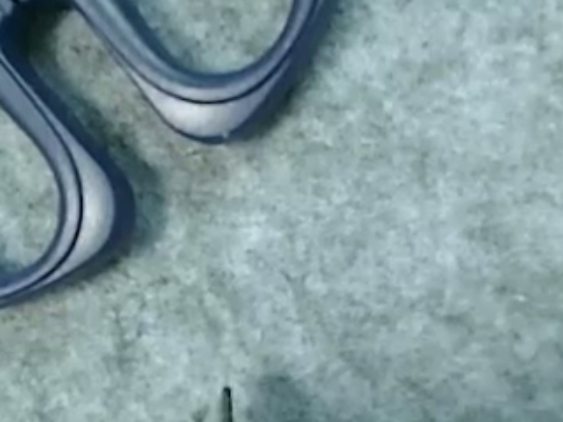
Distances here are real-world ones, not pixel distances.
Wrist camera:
<question>Give me the direct distance from the spot at pixel (363, 363) to the spot at pixel (150, 109).</question>
<answer>49 millimetres.</answer>
<question>Measure the straight-line distance from the spot at pixel (194, 64) to the spot at pixel (463, 421).</question>
<answer>65 millimetres.</answer>
<question>Depth to the spot at pixel (363, 363), please.</question>
<answer>116 millimetres.</answer>
